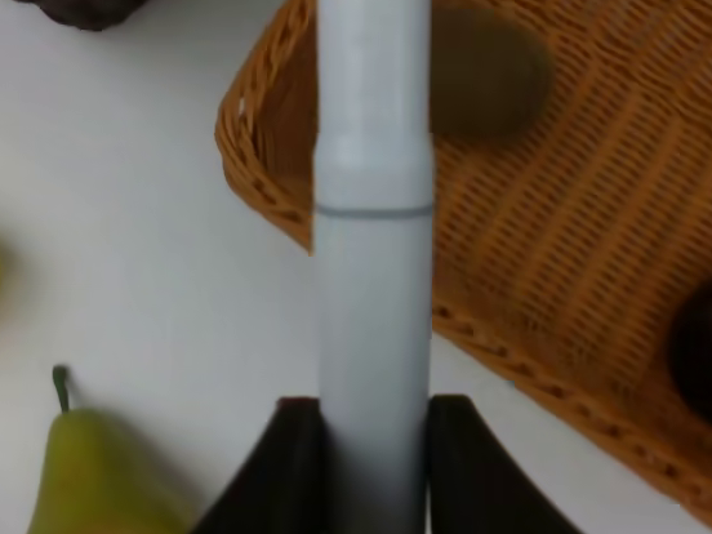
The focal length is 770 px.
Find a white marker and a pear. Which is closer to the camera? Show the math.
White marker: pixel (373, 152), depth ≈ 9.4 cm
Pear: pixel (101, 497), depth ≈ 27.7 cm
Depths: 9.4 < 27.7
Answer: white marker
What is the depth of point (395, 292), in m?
0.099
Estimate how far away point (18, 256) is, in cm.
34.8
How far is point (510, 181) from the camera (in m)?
0.360
